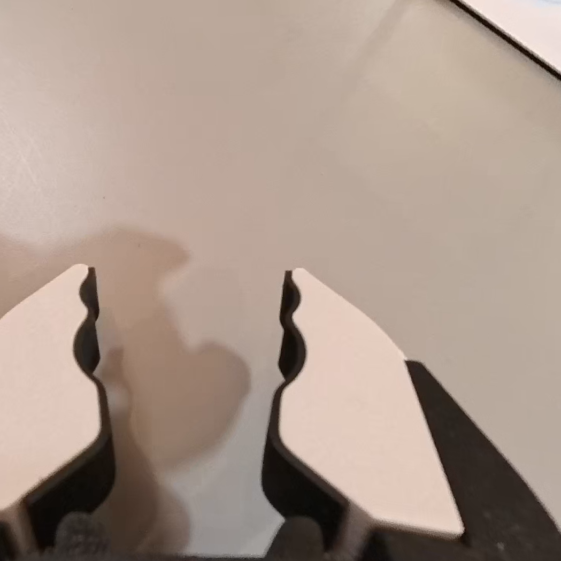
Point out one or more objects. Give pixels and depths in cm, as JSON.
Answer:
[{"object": "grey table", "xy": [178, 59], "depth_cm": 21.8}]

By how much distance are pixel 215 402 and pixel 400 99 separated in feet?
0.62

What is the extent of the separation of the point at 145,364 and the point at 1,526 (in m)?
0.10

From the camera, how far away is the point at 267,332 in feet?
0.57

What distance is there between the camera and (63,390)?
0.246ft

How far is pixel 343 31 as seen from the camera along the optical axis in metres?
0.26

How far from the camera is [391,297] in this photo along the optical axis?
0.20 metres

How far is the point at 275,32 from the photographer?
245 mm

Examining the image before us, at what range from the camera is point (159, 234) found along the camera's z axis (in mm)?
177

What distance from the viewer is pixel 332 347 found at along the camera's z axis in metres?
0.10

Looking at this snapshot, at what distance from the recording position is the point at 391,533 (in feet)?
0.21

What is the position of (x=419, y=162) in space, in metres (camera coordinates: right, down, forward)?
(0.065, -0.058, 0.237)

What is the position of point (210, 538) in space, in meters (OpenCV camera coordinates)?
(-0.024, 0.087, 0.139)
